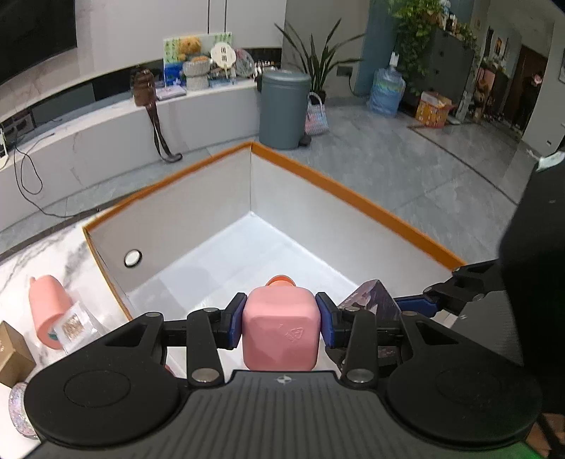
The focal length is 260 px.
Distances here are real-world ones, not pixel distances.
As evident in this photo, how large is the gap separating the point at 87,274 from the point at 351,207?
0.334 meters

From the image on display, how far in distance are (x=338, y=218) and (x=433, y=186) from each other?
49.45 inches

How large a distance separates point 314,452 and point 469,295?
0.129 meters

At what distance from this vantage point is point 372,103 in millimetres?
1956

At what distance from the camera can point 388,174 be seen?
1264 mm

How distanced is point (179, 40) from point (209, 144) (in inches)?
24.29

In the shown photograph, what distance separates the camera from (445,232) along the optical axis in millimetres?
997

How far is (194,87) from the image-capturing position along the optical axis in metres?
1.132

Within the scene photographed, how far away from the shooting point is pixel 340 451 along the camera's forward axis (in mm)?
39

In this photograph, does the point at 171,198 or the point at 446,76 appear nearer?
the point at 171,198

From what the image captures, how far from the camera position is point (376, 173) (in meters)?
1.253

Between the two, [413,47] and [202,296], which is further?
[413,47]

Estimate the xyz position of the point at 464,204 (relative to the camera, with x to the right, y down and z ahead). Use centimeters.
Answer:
(96.2, -17.3, 116.9)

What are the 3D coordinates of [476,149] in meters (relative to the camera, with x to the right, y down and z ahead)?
(1.735, -0.782, 1.822)

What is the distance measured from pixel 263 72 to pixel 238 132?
36.5 cm

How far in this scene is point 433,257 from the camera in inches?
8.10

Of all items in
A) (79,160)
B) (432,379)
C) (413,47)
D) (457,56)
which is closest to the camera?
(432,379)

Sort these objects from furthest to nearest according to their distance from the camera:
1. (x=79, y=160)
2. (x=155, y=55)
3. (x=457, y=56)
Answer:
(x=457, y=56)
(x=155, y=55)
(x=79, y=160)

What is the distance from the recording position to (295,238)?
33.7 cm

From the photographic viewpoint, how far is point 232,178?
307mm

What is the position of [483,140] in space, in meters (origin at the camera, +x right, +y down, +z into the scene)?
(2.154, -1.036, 2.108)

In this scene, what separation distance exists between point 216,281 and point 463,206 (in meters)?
1.355

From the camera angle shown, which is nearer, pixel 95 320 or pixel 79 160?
pixel 95 320
